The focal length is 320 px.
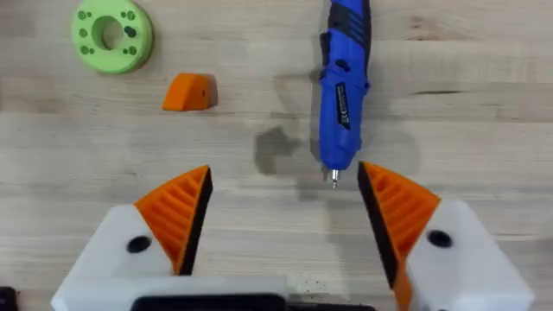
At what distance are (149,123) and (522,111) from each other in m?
0.45

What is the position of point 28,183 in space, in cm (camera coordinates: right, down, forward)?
(-33.3, 4.3, 41.7)

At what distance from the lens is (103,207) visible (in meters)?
0.42

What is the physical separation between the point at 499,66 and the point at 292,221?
0.30 m

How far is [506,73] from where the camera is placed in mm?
361

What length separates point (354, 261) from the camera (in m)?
0.41

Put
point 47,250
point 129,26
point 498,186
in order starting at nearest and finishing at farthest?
point 129,26 < point 498,186 < point 47,250

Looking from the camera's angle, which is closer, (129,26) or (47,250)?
(129,26)

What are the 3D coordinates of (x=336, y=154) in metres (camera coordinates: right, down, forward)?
(0.062, 0.004, 0.345)

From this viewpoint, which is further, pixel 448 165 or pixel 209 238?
pixel 209 238

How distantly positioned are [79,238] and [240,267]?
0.22m

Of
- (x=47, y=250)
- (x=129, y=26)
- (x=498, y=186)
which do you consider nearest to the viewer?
(x=129, y=26)

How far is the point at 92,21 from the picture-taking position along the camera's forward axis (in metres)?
0.36

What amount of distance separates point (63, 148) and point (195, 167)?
0.566 ft

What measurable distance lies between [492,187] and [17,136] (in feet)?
1.97

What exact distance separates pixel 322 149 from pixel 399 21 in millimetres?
171

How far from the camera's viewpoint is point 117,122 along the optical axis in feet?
1.30

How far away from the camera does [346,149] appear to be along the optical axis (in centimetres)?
34.3

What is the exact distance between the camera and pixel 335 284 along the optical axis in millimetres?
417

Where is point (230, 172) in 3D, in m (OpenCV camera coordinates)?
(-0.063, 0.027, 0.399)

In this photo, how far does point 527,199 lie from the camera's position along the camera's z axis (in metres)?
0.38

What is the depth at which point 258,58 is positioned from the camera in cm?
37.4
